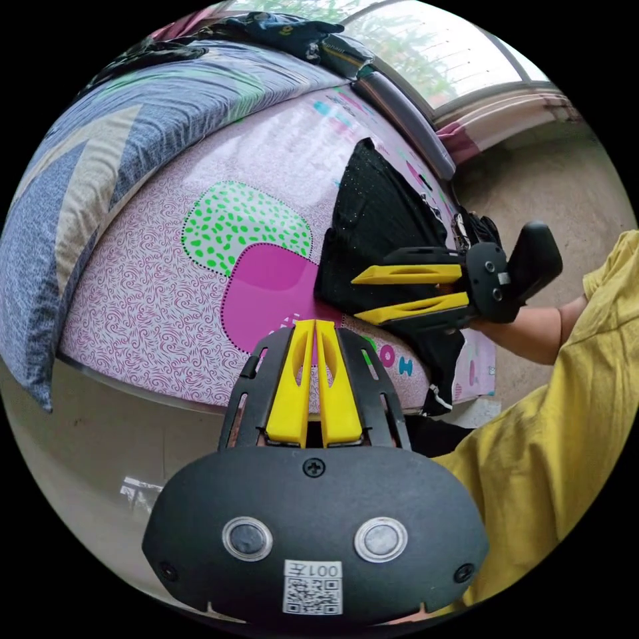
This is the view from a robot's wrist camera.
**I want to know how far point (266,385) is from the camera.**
8 centimeters

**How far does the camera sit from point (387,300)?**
32 centimeters

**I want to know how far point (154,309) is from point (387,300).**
33 centimeters

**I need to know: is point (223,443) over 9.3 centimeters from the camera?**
no

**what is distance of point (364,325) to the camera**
28 centimeters

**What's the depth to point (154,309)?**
13 centimeters

